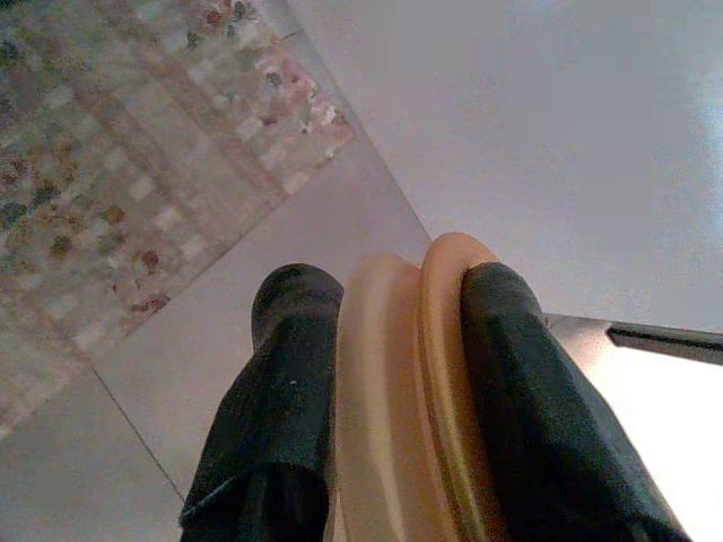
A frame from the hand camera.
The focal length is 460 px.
As the crow flies, the surface at (445, 323) to the surface at (122, 392) is 67.2 centimeters.
The surface at (412, 101) and the surface at (425, 401) sit about 45.3 centimeters from each other.
The picture puts the surface at (391, 138) at a depth of 59.3 centimeters.
The z-distance from the camera to the surface at (445, 323) is 7.4 centimeters.
Of the surface at (449, 93) and the surface at (412, 101), the one nearer the lens is the surface at (449, 93).
